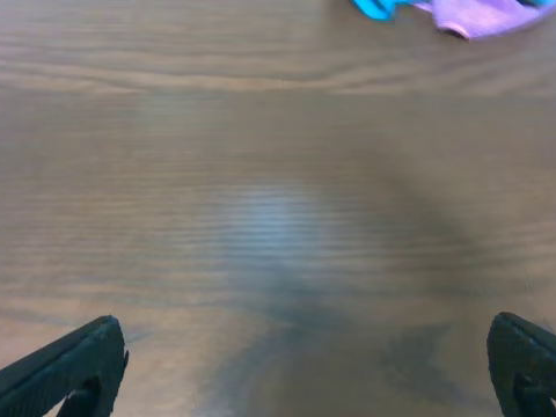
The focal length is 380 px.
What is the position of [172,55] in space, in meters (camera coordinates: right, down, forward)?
(-0.087, -0.126, 0.313)

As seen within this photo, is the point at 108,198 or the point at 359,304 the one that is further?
the point at 108,198

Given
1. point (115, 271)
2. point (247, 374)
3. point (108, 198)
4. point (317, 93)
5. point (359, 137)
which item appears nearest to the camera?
point (247, 374)

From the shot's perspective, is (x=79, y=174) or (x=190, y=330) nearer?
(x=190, y=330)

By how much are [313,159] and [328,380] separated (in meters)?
0.137

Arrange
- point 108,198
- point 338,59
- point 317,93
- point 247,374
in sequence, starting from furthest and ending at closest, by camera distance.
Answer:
1. point 338,59
2. point 317,93
3. point 108,198
4. point 247,374

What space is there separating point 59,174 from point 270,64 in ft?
0.574

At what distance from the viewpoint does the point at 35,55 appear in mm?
312

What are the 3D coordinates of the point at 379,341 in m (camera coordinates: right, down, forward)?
(0.052, 0.067, 0.189)

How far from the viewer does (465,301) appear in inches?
7.82

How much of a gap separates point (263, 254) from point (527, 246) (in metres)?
0.158

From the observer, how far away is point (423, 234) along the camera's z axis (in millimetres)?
221

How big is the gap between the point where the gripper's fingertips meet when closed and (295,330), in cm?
10.1

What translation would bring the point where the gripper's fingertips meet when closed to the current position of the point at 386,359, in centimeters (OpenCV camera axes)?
(4.9, 4.1, 8.9)

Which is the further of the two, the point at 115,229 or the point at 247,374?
the point at 115,229

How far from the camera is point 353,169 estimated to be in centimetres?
24.8

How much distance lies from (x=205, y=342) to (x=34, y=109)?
21.6cm

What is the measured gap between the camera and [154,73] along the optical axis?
30.0 centimetres

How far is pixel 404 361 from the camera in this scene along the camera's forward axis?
0.600ft

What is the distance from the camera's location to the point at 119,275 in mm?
210

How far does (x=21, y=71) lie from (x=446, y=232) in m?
0.335

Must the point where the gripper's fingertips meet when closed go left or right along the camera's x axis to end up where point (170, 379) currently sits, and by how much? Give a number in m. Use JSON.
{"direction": "left", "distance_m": 0.056}

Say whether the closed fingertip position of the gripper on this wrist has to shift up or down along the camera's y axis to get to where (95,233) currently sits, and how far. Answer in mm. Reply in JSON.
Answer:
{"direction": "up", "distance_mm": 20}

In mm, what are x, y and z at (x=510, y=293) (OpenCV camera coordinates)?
(129, 47, 201)

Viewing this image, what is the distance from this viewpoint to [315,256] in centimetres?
21.4

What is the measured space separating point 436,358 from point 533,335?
0.396 feet

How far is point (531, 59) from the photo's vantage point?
0.312 m
